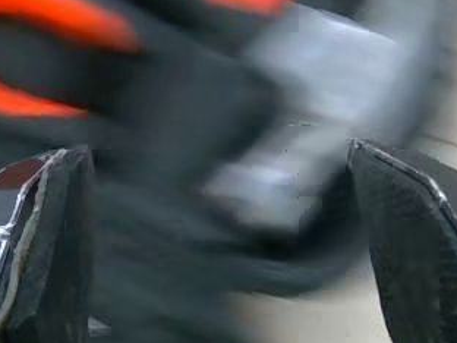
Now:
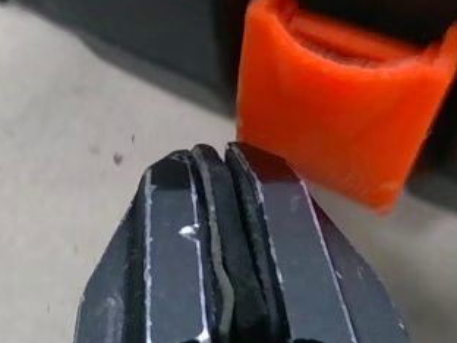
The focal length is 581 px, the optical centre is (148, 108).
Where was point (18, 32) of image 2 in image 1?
out of view
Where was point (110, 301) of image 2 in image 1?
on the gripper
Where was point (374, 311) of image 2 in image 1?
on the gripper
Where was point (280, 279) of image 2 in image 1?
on the gripper
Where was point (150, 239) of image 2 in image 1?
on the gripper
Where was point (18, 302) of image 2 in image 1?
out of view
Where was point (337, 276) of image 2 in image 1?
on the gripper
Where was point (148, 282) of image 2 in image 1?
on the gripper
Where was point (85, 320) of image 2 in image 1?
on the gripper
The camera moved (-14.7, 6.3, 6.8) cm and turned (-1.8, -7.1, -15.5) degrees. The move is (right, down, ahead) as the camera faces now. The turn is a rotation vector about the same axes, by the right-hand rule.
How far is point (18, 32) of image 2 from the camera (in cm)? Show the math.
Same point in image 1: out of view, so can't triangulate
Depth ≈ 15.4 cm
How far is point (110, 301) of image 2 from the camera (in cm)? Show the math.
Same point in image 1: it moves with the camera, so can't triangulate
Depth ≈ 6.2 cm
